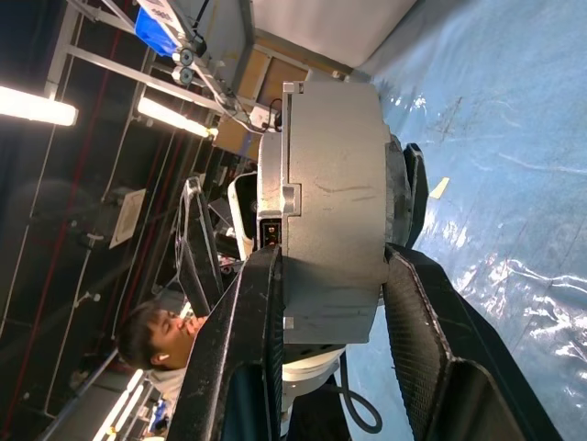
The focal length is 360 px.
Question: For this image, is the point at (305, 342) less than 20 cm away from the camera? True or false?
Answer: True

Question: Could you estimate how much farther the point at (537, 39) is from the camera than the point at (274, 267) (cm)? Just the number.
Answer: 22.6

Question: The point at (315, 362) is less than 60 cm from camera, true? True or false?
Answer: True

